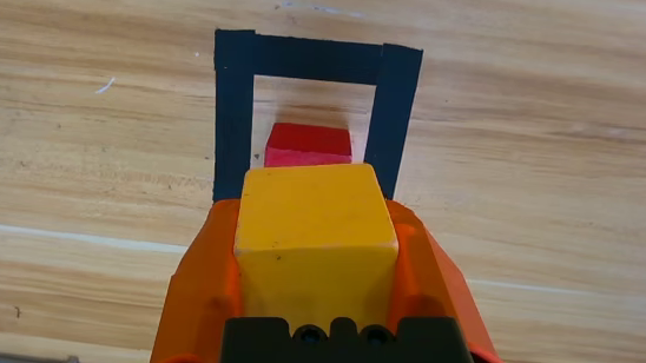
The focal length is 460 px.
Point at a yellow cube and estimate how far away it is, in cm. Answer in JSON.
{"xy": [316, 249], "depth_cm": 11.2}
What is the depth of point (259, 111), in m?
0.244
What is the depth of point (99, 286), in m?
0.303
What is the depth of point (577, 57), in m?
0.220
